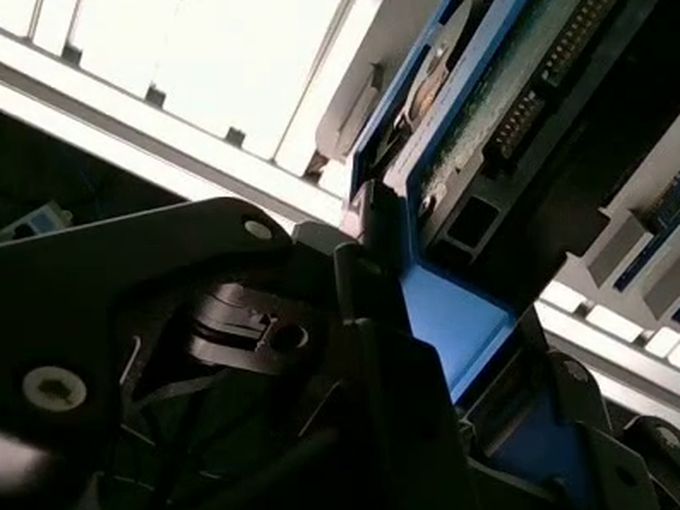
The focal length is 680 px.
Can you tell how far pixel (194, 332) is from the camera? Use m. About 0.104m
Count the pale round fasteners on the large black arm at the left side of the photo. There are two pale round fasteners on the large black arm at the left.
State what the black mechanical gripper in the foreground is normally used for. It is normally used for grasping and holding objects.
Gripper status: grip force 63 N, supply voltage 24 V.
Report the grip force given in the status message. The grip force is 63 N.
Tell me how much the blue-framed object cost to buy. I can't tell what the blue-framed object cost from the photo.
is pixel (480, 55) more distant from the lens than pixel (447, 35) No
Depth estimate for the spot at (519, 86), please. Use m. About 0.118m
